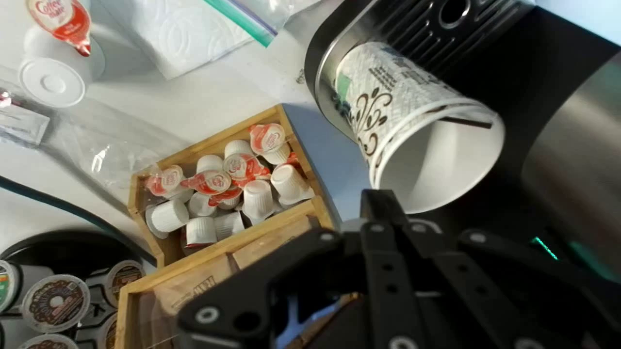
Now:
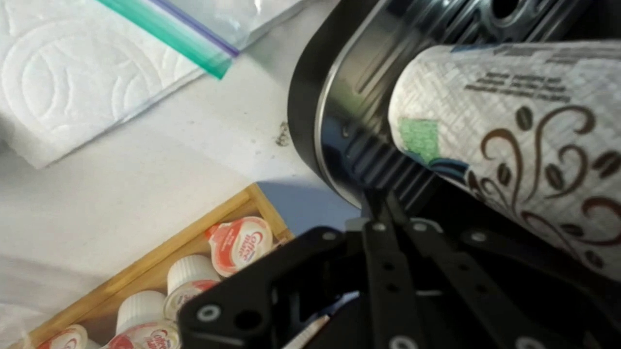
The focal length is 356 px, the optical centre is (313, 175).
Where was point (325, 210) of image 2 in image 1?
[323, 127]
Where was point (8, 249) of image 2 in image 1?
[149, 119]
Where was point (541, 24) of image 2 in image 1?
[480, 28]
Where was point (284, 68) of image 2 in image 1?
[305, 37]
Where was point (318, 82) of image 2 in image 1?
[322, 49]
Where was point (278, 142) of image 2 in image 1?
[297, 81]
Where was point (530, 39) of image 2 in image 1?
[470, 38]
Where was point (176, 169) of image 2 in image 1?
[236, 89]
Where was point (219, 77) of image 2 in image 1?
[265, 46]
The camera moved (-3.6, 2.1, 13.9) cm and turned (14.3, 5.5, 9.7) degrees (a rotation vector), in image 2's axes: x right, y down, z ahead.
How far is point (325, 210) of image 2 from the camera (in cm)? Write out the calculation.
Same point in image 1: (323, 127)
Lens distortion: small
With the camera's turn undone = (323, 127) rotated by (-14.3, -5.5, -9.7) degrees = (288, 218)
Disparity in x = 288 − 325 = -37 px
Pixels from centre = 288 − 313 = -25 px
Depth = (focal length × move right − pixels from centre × move ahead) / disparity = (356 × (-3.6) − (-25) × 13.9) / (-37) = (-1281.6 − (-347.5)) / (-37) = -934.1 / (-37) = 25.2 cm
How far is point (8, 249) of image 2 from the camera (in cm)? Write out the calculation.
Same point in image 1: (149, 119)
Lens distortion: small
With the camera's turn undone = (149, 119) rotated by (-14.3, -5.5, -9.7) degrees = (105, 240)
Disparity in x = 105 − 8 = 97 px
Pixels from centre = 105 − 313 = -208 px
Depth = (focal length × move right − pixels from centre × move ahead) / disparity = (356 × (-3.6) − (-208) × 13.9) / 97 = (-1281.6 − (-2891.2)) / 97 = 1609.6 / 97 = 16.6 cm
